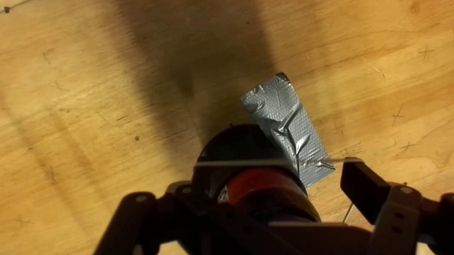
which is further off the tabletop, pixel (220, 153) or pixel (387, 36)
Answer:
pixel (220, 153)
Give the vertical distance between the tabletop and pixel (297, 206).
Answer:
11.5 centimeters
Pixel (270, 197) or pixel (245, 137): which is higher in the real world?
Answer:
pixel (270, 197)
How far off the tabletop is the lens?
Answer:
24.2 centimeters
